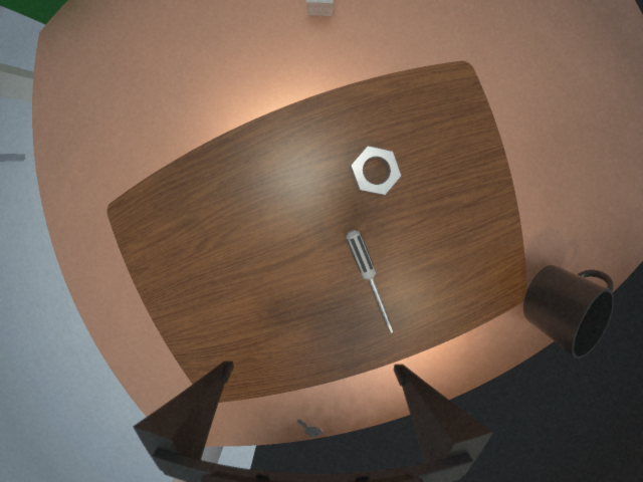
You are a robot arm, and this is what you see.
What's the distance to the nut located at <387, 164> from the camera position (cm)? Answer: That's 21.8 cm.
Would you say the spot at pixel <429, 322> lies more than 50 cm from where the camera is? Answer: No
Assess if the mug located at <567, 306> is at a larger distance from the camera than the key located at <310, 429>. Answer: No
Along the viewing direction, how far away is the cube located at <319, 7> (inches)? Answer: 7.3 in, roughly.
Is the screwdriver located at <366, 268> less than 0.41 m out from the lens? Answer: Yes
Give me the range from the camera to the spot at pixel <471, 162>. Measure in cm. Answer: Roughly 22.9 cm.
